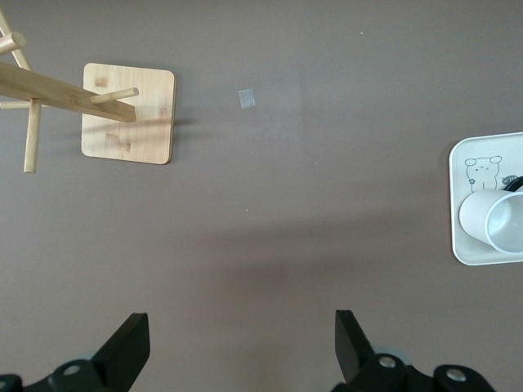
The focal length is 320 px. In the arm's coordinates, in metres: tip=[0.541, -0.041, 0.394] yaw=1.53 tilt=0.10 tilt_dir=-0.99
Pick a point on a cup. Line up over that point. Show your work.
Cup: pixel (485, 224)
Where the gripper would land: (276, 201)
Offset right in the image ≈ 0.309 m
Offset up in the image ≈ -0.025 m
Image right, in the arm's axes = (cos(yaw), sin(yaw)) = (cos(1.53), sin(1.53)) = (0.041, 0.999)
Image up, in the arm's axes = (-sin(yaw), cos(yaw)) = (-0.999, 0.041)
Move = offset right * image right + offset up * image up = 0.309 * (0.041, 0.999) + (-0.025) * (-0.999, 0.041) = (0.038, 0.308) m
New position = tip + move = (0.541, -0.041) + (0.038, 0.308) = (0.579, 0.267) m
Length of the move = sqrt(0.038^2 + 0.308^2) = 0.310 m
Lined up before the move (within 0.02 m)? 0.310 >= 0.02, so no
